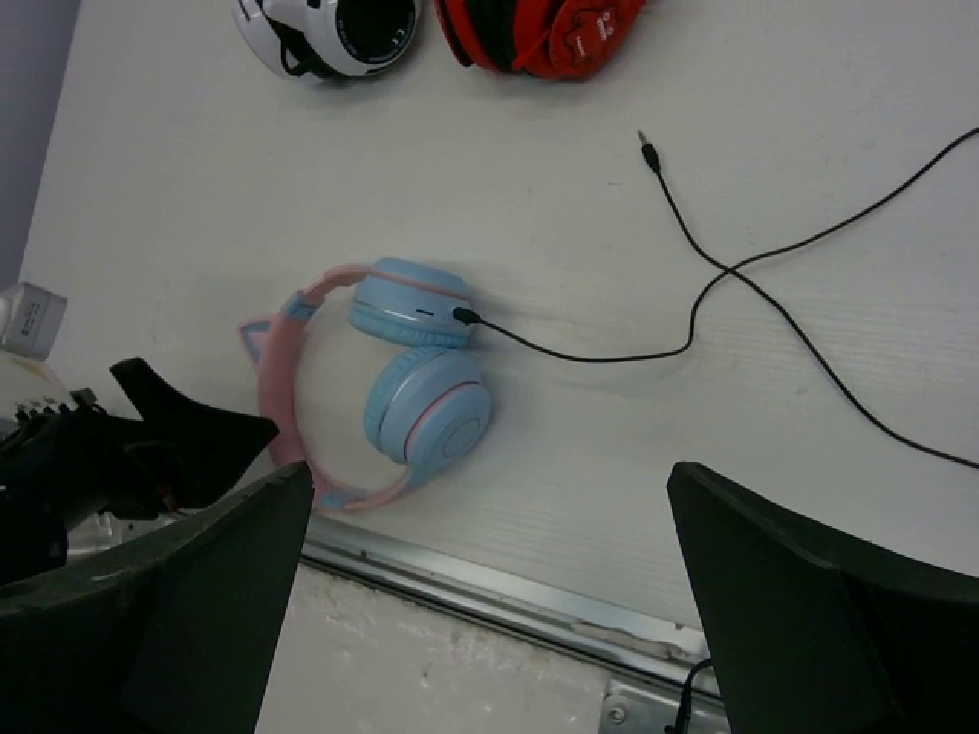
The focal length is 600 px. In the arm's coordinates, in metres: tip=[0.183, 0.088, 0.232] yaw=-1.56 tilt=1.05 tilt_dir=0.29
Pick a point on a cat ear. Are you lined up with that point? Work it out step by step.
Cat ear: pixel (253, 332)
Where the gripper would land if it went straight down: (664, 461)
Gap right in the image ~ -0.315 m
Gap up in the image ~ 0.105 m
Image right, in the arm's axes = (cos(yaw), sin(yaw)) = (cos(-1.56), sin(-1.56)) = (0.011, -1.000)
Image up, in the arm's axes = (-sin(yaw), cos(yaw)) = (1.000, 0.011)
Move = gap right * image right + gap up * image up = -0.315 * (0.011, -1.000) + 0.105 * (1.000, 0.011) = (0.102, 0.316) m
New position = tip + move = (0.183, 0.088) + (0.102, 0.316) = (0.285, 0.404) m
Distance to move = sqrt(0.102**2 + 0.316**2) = 0.332 m
Lined up (within 0.02 m)? 0.332 >= 0.02, so no
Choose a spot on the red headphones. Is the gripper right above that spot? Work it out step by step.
Red headphones: pixel (552, 38)
Where the gripper would land if it went straight down: (664, 461)
Gap right in the image ~ -0.043 m
Gap up in the image ~ 0.257 m
Image right, in the arm's axes = (cos(yaw), sin(yaw)) = (cos(-1.56), sin(-1.56)) = (0.011, -1.000)
Image up, in the arm's axes = (-sin(yaw), cos(yaw)) = (1.000, 0.011)
Move = gap right * image right + gap up * image up = -0.043 * (0.011, -1.000) + 0.257 * (1.000, 0.011) = (0.257, 0.046) m
New position = tip + move = (0.183, 0.088) + (0.257, 0.046) = (0.440, 0.134) m
Distance to move = sqrt(0.257**2 + 0.046**2) = 0.261 m
Lined up (within 0.02 m)? 0.261 >= 0.02, so no
